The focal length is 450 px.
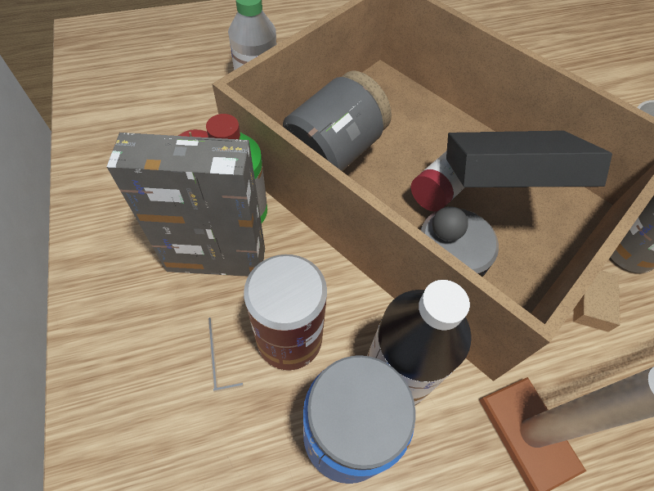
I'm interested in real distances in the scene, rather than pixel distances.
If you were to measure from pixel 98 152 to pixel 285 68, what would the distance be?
0.857 feet

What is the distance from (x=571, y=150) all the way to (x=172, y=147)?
33.6 cm

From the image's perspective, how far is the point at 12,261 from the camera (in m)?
0.632

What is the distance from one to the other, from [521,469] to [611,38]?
2.306ft

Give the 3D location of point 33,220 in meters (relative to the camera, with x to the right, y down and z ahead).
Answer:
(-0.470, -0.040, 0.723)

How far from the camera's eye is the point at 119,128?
59.6cm

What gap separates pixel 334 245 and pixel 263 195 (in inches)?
3.79

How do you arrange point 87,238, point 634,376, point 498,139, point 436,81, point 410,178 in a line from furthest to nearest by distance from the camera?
point 436,81 → point 410,178 → point 87,238 → point 498,139 → point 634,376

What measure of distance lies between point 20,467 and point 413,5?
0.752 m

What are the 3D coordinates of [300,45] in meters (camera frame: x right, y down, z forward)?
(-0.031, -0.232, 0.525)

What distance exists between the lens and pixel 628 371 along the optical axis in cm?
45.9

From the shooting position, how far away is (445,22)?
56.8cm

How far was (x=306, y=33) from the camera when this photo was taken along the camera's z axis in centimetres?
52.3

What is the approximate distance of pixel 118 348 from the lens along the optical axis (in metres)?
0.449

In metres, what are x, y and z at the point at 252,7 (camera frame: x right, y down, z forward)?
(-0.086, -0.272, 0.518)

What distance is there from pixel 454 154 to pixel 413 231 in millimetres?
117

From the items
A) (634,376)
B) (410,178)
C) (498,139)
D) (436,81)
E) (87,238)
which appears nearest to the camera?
(634,376)

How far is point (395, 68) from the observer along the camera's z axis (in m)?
0.674

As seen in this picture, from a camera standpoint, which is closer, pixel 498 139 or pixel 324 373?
pixel 324 373

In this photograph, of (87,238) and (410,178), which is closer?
(87,238)

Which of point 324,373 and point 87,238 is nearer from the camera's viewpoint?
point 324,373

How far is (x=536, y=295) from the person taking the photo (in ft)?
1.623

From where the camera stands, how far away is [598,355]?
1.531 ft
